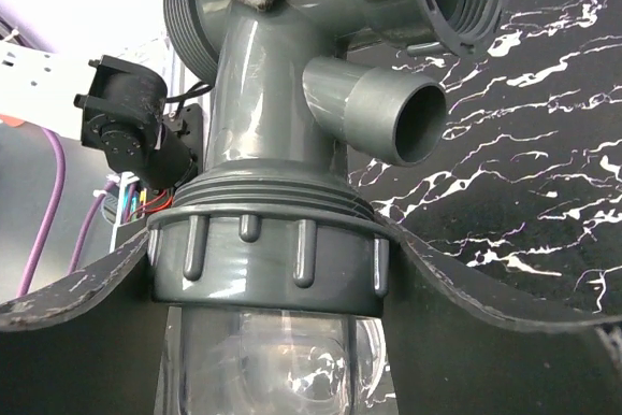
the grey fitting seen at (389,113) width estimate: 0.021 m
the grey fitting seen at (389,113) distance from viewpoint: 0.097 m
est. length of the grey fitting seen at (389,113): 0.036 m
